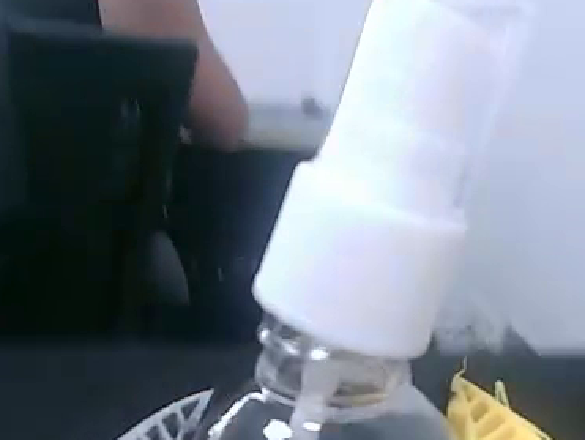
**How far into the scene is the surface at (93,319), counting from the camera (feet)? A rough figure will do. Reply in plain English.**
2 feet.

**What's the camera's distance to the surface at (522,163) (feet)? A rough figure will do. Reply in plain English.**
Roughly 4 feet from the viewpoint.

**When you look at this photo, can you tell me which of the two, the surface at (543,267) or the surface at (480,363), is positioned farther away from the camera that took it? Reply in plain English.**
I'd go with the surface at (543,267).

**Tell me how far into the scene the surface at (311,78) sits, measured from the camera. In feet, please. A rough figure will do. Reply in plain English.**
The depth is 6 feet.

**From where this photo was taken, how far away is the surface at (95,331) (feet)? A rough figure will do. Reply in plain English.**
Roughly 2 feet from the viewpoint.

